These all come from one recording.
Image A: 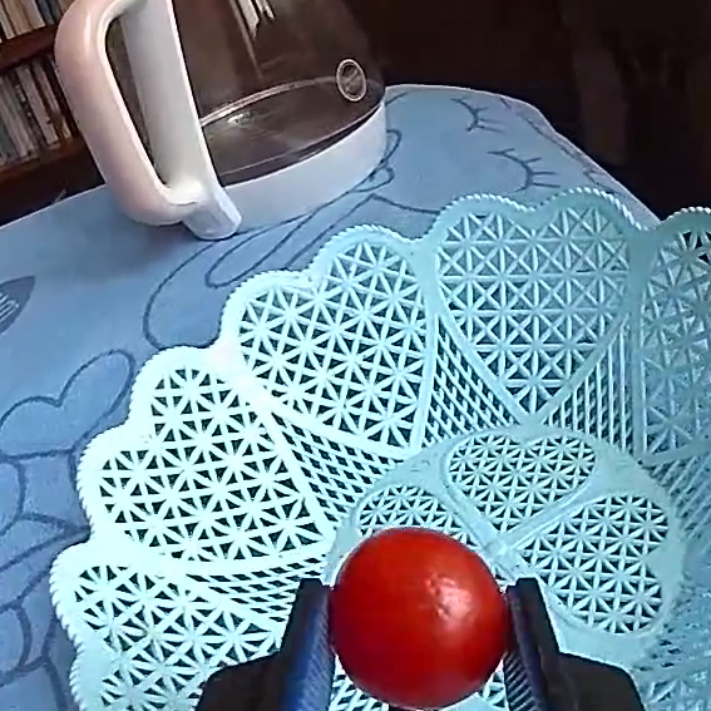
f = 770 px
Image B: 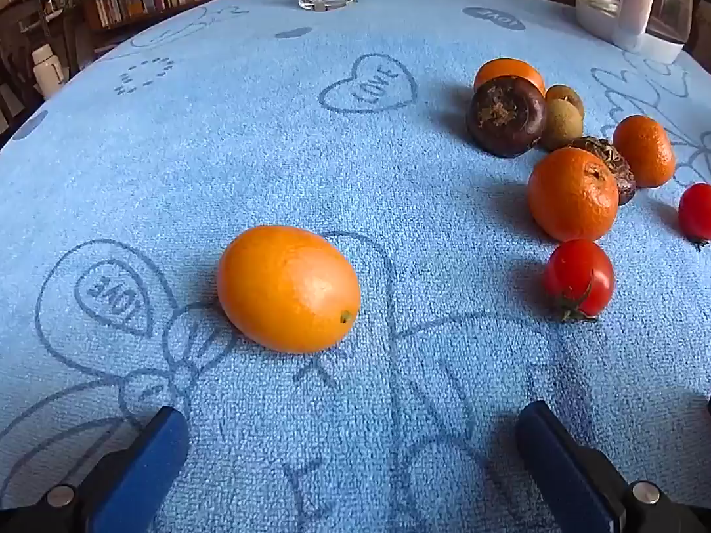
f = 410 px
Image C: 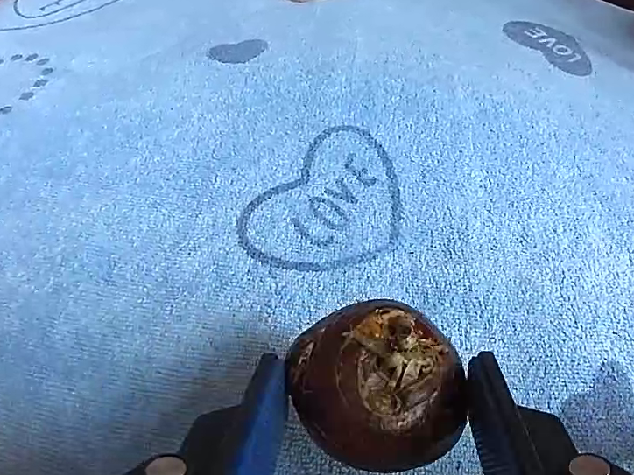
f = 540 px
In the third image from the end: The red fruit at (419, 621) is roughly 2.7cm across.
